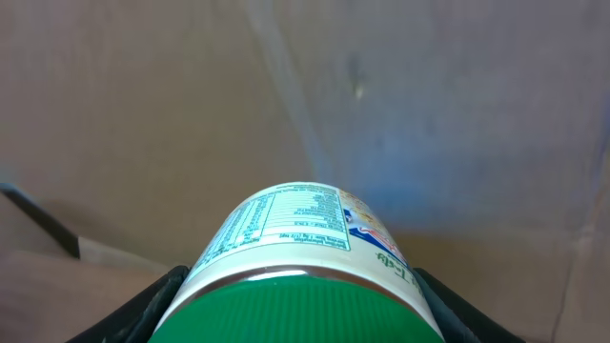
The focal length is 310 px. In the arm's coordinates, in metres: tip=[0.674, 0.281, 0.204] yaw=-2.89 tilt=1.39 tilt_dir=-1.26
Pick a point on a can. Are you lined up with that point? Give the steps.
Can: pixel (304, 237)
Where the gripper would land if lowered straight down: (301, 283)
Error right in the picture: about 0.009 m
Error up in the picture: about -0.005 m, ignoring height (the point only appears above the landing spot because of the viewpoint)
Picture right, in the arm's axes = (cos(yaw), sin(yaw)) = (cos(-2.89), sin(-2.89)) = (-0.969, -0.249)
Picture up, in the arm's axes = (-sin(yaw), cos(yaw)) = (0.249, -0.969)
Move = error right * picture right + error up * picture up = 0.009 * (-0.969, -0.249) + (-0.005) * (0.249, -0.969) = (-0.010, 0.003) m
New position = tip + move = (0.674, 0.281) + (-0.010, 0.003) = (0.664, 0.284) m
Length of the move = sqrt((-0.010)^2 + 0.003^2) = 0.010 m
Lined up (within 0.02 m)? 0.010 < 0.02, so yes
